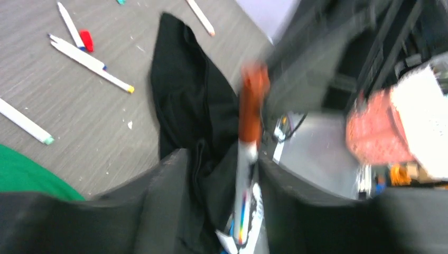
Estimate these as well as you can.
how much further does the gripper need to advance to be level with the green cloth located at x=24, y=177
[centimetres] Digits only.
4.1
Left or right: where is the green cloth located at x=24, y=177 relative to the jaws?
left
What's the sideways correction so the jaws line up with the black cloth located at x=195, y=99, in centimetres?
left by 5.2
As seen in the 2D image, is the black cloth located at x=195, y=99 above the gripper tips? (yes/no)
Yes
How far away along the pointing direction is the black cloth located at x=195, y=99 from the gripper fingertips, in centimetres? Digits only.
24.1
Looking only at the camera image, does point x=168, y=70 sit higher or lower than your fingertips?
Higher
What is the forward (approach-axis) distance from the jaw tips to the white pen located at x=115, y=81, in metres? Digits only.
0.212
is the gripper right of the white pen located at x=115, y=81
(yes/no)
Yes
